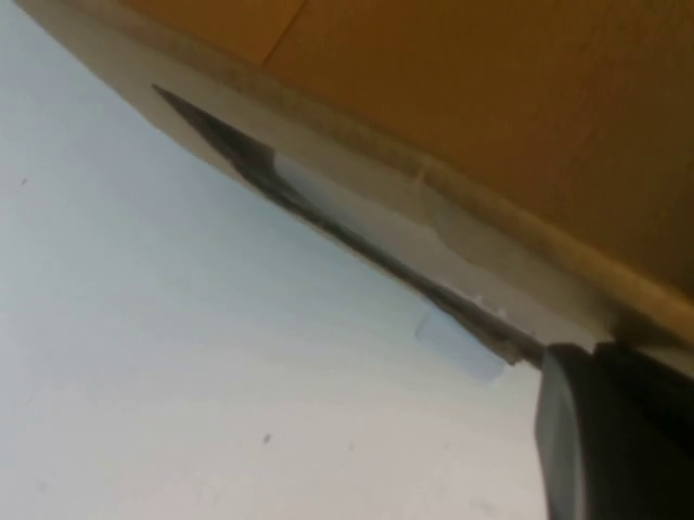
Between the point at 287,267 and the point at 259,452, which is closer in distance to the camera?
the point at 259,452

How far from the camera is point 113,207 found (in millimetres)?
435

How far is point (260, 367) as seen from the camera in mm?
381

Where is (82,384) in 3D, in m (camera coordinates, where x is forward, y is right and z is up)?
(0.394, -0.152, -0.066)

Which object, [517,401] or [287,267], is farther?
[287,267]

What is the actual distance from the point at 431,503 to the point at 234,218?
208mm

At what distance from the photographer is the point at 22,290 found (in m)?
0.423

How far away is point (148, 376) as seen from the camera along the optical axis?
39.0cm

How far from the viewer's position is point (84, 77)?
47.9 cm

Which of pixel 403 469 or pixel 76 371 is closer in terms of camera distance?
pixel 403 469

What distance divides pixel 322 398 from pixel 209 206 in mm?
147

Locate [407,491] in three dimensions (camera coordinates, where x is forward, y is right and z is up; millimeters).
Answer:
(345, 37, -114)

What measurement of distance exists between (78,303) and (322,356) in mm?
161

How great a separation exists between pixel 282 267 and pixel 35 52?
26.8cm

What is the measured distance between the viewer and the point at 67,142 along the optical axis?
46.0 cm

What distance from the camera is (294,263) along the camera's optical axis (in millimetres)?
401

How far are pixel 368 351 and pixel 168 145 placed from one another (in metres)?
0.200

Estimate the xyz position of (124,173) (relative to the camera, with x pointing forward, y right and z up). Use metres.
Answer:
(0.443, -0.144, 0.068)

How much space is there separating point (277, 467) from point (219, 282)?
118 mm

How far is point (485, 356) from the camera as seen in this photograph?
1.190 ft

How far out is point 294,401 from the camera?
1.216 feet
